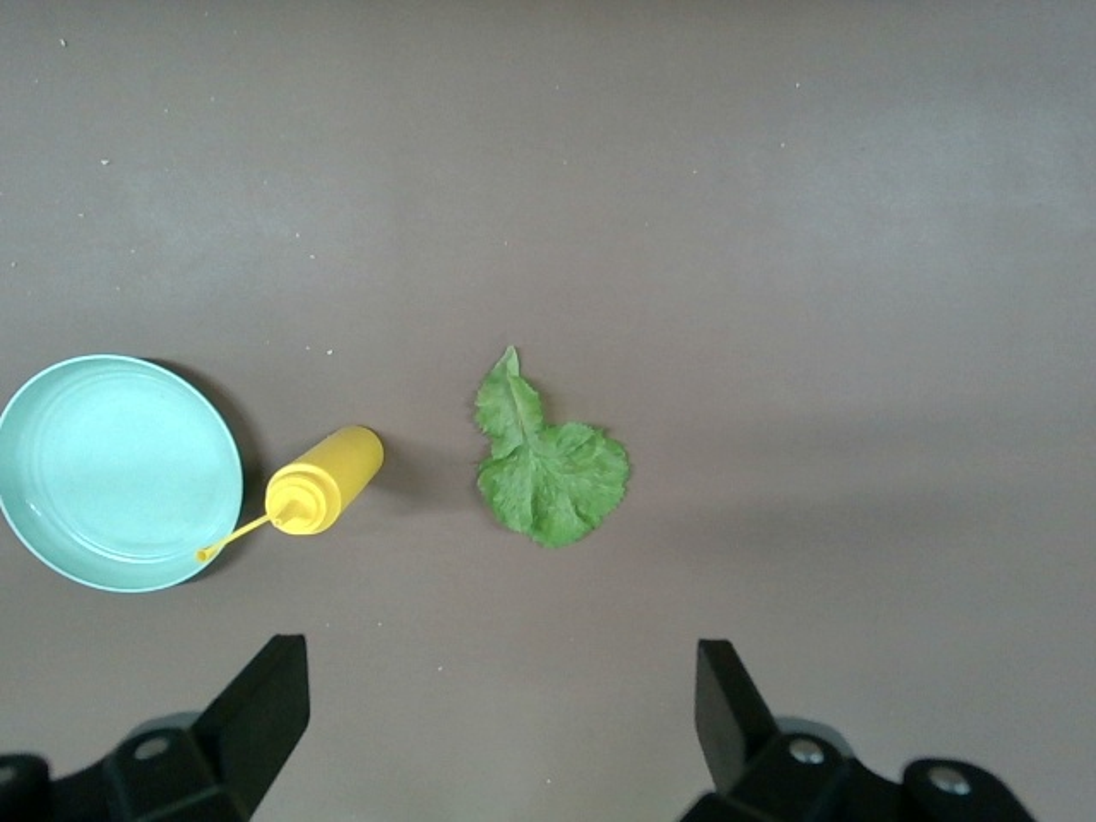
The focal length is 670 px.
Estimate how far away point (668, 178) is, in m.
0.521
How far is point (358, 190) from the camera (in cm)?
51.9
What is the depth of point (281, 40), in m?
0.500
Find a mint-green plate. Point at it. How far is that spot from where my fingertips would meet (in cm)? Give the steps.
Where the fingertips would meet: pixel (508, 655), depth ≈ 16.4 cm
Mint-green plate: pixel (120, 461), depth ≈ 54.8 cm
Ahead = object depth − fingertip depth = 54.8 − 16.4 = 38.4 cm
Right of the fingertips ≈ -34.9 cm
Down from the fingertips ≈ -2.0 cm
Total distance = √(ahead² + right² + down²) = √(38.4² + (-34.9)² + (-2.0)²) = 51.9 cm
